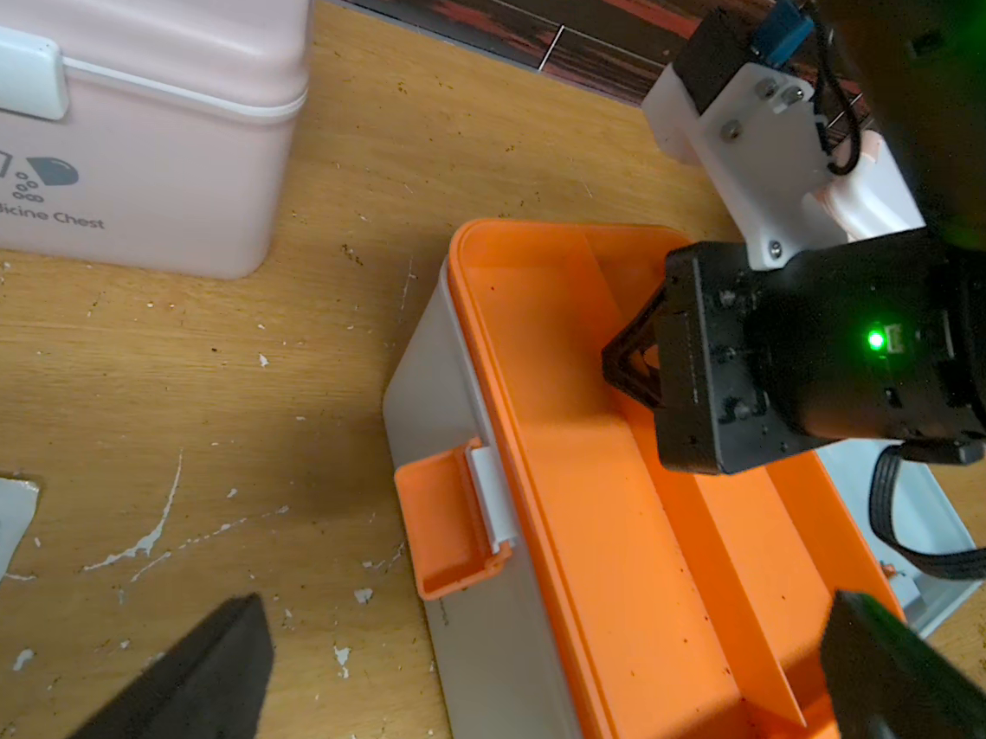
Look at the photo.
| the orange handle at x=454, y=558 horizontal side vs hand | Left. |
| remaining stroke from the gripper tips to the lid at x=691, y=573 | 110 millimeters. |
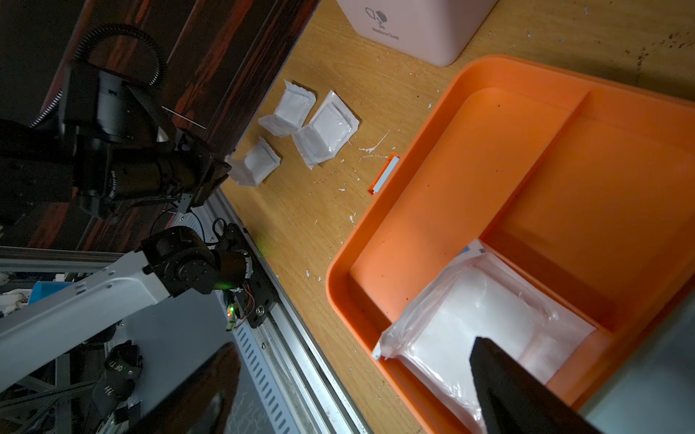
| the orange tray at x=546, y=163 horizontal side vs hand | Right. |
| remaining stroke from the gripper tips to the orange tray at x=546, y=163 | 102 millimeters. |
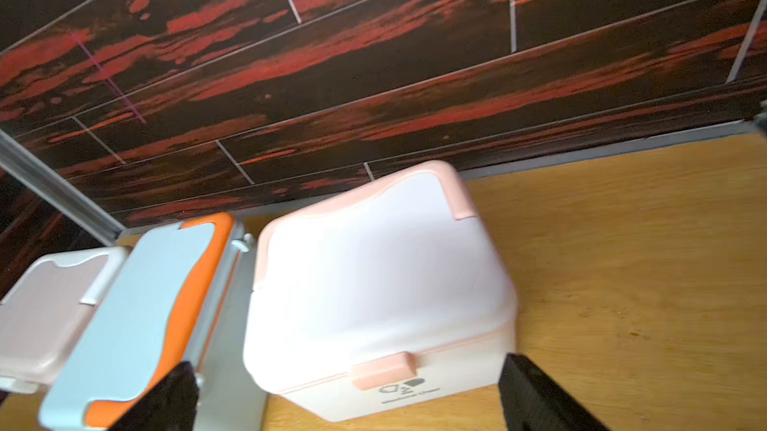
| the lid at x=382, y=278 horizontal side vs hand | Right. |
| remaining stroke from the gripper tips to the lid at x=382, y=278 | 135 millimeters. |
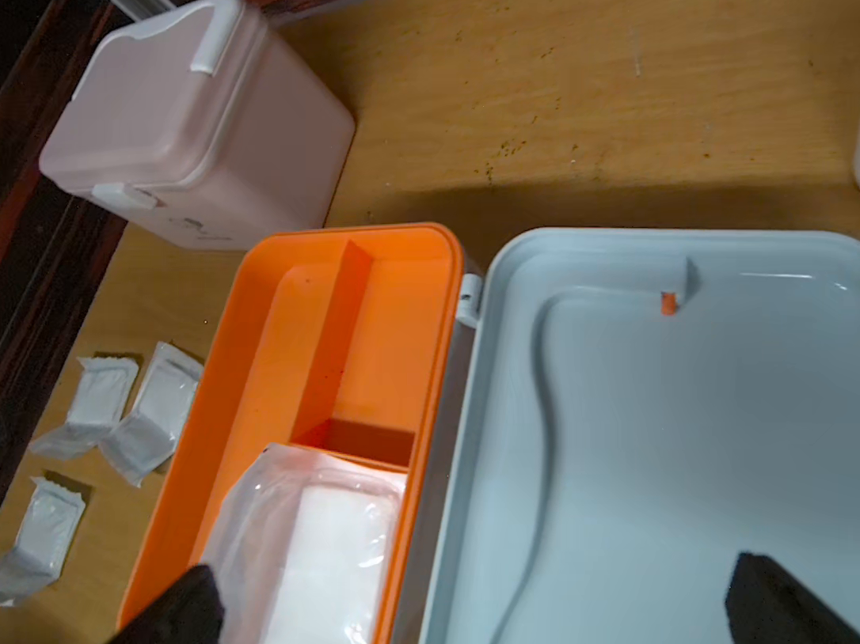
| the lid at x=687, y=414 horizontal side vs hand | Right. |
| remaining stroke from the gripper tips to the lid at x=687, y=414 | 111 millimeters. |
